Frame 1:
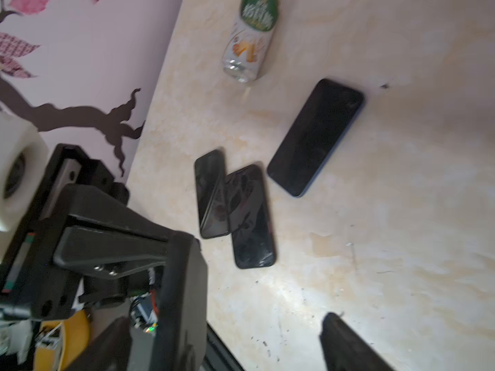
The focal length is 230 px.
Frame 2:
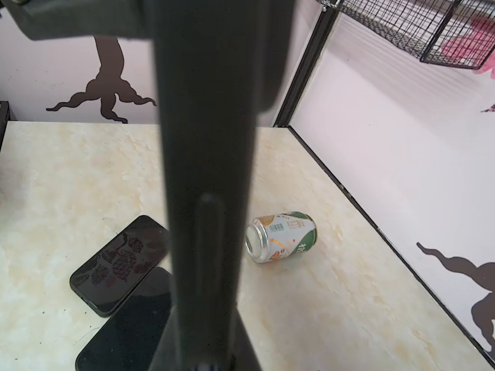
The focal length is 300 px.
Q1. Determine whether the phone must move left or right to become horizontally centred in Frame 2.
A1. Right.

